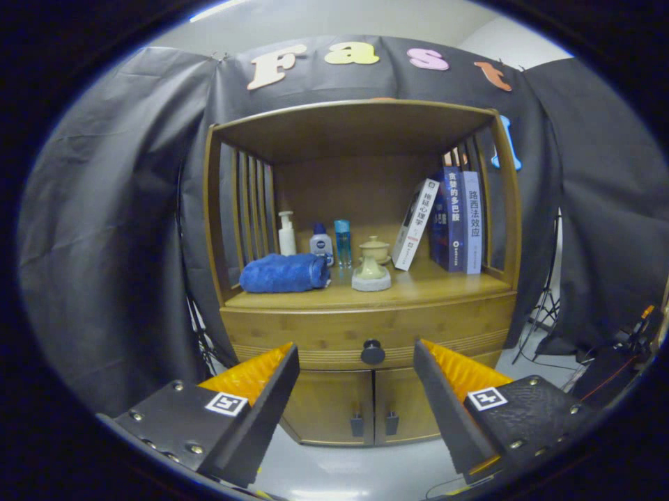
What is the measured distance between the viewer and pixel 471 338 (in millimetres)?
318

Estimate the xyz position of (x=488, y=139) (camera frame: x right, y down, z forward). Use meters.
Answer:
(0.576, -0.507, 0.626)

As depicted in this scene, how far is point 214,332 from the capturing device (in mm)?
757

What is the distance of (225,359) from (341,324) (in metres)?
0.748

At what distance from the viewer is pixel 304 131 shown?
0.435m

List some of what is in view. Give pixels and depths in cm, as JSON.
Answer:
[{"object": "teapot", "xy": [371, 264], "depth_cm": 42.6}, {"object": "towel", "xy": [284, 272], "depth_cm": 42.0}, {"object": "cabinet", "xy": [366, 327], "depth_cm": 33.6}]

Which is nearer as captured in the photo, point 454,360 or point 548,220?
point 454,360

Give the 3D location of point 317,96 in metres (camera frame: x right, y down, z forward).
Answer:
(-0.082, -0.666, 0.665)

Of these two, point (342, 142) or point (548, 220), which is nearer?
point (342, 142)

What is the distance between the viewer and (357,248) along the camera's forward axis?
694 millimetres

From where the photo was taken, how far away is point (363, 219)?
26.94 inches

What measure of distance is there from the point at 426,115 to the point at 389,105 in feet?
0.286

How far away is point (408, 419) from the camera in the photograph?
364mm

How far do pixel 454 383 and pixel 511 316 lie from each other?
35.1 cm

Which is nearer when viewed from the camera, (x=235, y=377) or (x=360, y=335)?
(x=235, y=377)

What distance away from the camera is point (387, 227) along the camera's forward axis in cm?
67.9

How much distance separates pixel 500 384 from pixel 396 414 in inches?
17.91

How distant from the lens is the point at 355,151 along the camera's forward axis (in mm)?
593
